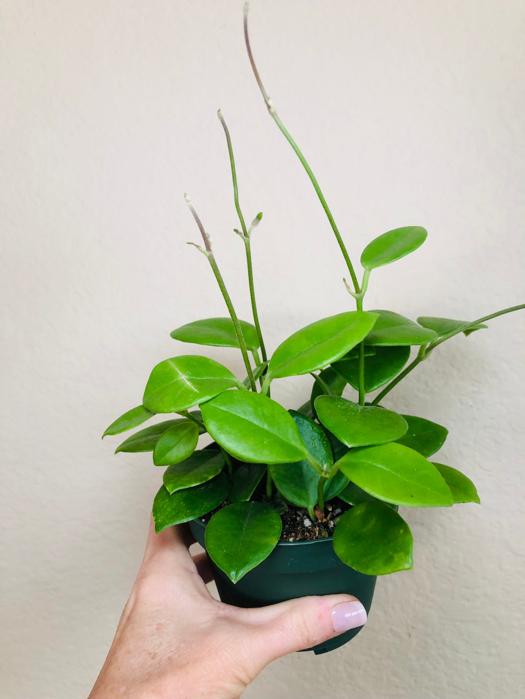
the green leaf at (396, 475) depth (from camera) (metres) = 0.312
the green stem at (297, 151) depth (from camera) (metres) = 0.315
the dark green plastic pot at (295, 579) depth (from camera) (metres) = 0.384
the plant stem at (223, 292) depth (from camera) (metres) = 0.343
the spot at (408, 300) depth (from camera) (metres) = 0.510
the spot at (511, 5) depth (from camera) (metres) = 0.449
